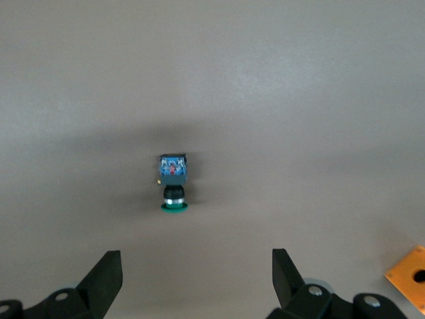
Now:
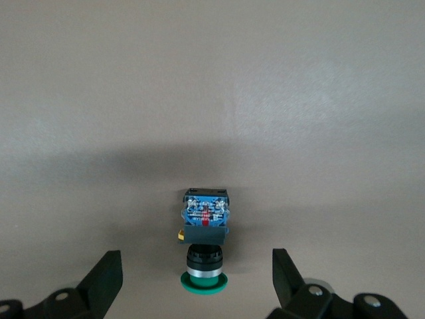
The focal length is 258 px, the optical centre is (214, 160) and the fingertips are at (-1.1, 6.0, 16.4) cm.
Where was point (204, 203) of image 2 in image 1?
[171, 161]
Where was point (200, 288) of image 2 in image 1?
[172, 208]
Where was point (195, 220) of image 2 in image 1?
[166, 171]
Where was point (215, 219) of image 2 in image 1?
[177, 170]
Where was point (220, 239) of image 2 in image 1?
[182, 181]
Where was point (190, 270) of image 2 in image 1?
[166, 200]
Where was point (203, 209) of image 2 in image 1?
[170, 165]
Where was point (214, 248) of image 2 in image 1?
[179, 187]
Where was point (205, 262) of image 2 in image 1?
[174, 194]
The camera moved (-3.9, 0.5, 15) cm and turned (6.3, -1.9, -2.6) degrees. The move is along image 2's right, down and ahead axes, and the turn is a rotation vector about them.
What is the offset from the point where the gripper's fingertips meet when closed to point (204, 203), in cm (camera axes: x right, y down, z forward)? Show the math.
In image 1: (171, 161)
Lens distortion: small
Without the rotation = (171, 161) rotated by (-6.3, 1.9, 2.6) degrees = (179, 188)
Parallax in x = 179 − 204 = -25 px
Pixels from centre = 179 − 214 = -35 px
Depth = (focal length × move right − pixels from centre × move ahead) / parallax = (258 × (-3.9) − (-35) × 15) / (-25) = (-1006.2 − (-525)) / (-25) = -481.2 / (-25) = 19.2 cm
Right of the camera = (x − centre x) × depth / focal length = (204 − 214) × 19.2 / 258 = -0.7 cm
Down from the camera = (y − centre y) × depth / focal length = (203 − 160) × 19.2 / 258 = 3.2 cm
From the fingertips = (right, down, depth) − fingertips = (-0.7, 3.2, 19.2) − (-1.1, 6.0, 16.4) = (0.4, -2.8, 2.8) cm
Between the fingers? no
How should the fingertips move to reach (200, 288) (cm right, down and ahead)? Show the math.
In image 1: (172, 208)
Lens distortion: small
Without the rotation = (172, 208) rotated by (-6.3, 1.9, 2.6) degrees = (177, 236)
Parallax in y = 236 − 288 = -52 px
Pixels from centre = 236 − 160 = 76 px
Depth = (focal length × move down − pixels from centre × move ahead) / parallax = (258 × 0.5 − 76 × 15) / (-52) = (129 − 1140) / (-52) = -1011 / (-52) = 19.4 cm
Right of the camera = (x − centre x) × depth / focal length = (200 − 214) × 19.4 / 258 = -1.1 cm
Down from the camera = (y − centre y) × depth / focal length = (288 − 160) × 19.4 / 258 = 9.6 cm
From the fingertips = (right, down, depth) − fingertips = (-1.1, 9.6, 19.4) − (-1.1, 6.0, 16.4) = (0.0, 3.6, 3.0) cm
Between the fingers? no
